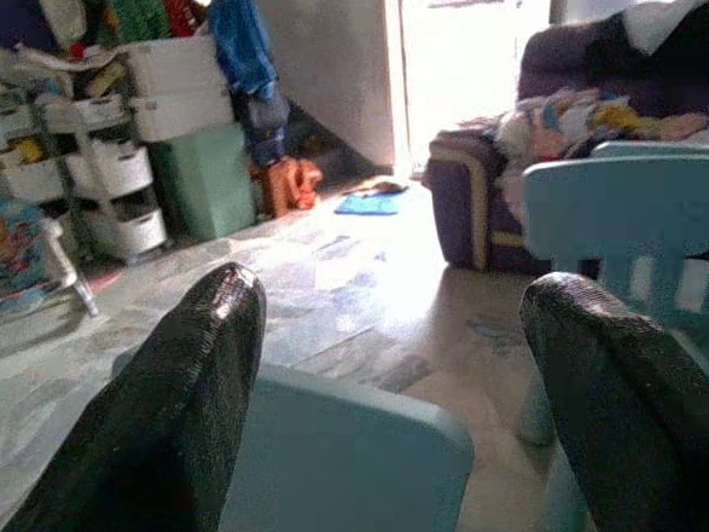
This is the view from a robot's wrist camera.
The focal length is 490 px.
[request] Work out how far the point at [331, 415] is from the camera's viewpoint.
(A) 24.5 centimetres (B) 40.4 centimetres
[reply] (B)
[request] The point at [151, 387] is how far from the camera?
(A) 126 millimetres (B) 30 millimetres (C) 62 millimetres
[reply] (C)
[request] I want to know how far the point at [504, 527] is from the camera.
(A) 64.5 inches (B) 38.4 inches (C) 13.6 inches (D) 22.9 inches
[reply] (B)
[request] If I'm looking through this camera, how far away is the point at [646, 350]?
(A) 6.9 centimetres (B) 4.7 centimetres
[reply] (A)
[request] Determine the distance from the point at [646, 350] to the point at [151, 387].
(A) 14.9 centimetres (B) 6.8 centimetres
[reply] (B)
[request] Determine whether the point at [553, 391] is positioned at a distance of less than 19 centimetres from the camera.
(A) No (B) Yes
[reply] (B)
